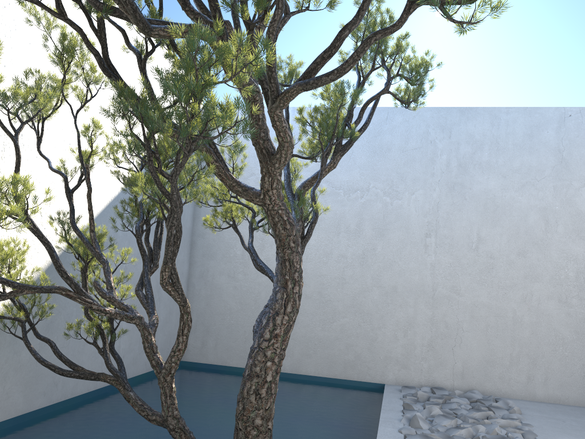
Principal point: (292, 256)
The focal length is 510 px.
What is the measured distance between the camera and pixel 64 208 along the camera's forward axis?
3.39 m

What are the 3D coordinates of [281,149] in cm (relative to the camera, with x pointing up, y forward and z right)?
(44, 206, -4)

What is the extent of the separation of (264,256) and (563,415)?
10.0 ft

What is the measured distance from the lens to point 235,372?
5190 mm

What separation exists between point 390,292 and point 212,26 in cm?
350

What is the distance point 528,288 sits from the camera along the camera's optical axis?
4.72 m

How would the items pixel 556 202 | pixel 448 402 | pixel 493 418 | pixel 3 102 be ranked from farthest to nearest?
pixel 556 202
pixel 448 402
pixel 493 418
pixel 3 102

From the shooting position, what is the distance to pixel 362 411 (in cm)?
399

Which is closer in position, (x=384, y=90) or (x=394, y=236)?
(x=384, y=90)

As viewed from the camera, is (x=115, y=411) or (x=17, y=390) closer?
(x=17, y=390)

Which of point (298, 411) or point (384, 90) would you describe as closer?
point (384, 90)

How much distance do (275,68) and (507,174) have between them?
3.86m

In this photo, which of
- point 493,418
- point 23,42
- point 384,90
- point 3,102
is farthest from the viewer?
point 493,418

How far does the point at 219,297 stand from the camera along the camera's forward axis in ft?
17.5

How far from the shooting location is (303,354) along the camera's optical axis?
16.8ft

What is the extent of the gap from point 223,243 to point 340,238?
1248 mm

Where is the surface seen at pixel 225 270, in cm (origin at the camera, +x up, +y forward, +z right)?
(-15, 535, -71)

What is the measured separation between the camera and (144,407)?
2413 millimetres

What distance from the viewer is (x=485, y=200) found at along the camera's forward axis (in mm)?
4843

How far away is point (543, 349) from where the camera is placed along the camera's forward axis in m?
4.66

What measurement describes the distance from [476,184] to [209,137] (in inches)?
156

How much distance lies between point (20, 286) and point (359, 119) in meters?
1.78

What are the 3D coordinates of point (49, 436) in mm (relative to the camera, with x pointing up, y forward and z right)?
(-1037, 2900, -1395)
